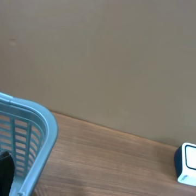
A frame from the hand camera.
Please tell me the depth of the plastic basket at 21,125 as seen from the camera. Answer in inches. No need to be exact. I'd estimate 14 inches.
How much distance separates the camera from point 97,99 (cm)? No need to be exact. Looks like 63 centimetres.
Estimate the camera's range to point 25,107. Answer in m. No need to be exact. About 0.33 metres from the camera.
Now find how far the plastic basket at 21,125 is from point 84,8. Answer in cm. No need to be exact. Approximately 32 centimetres.
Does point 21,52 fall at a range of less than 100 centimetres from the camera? Yep.
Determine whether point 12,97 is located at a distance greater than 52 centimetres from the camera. Nope.
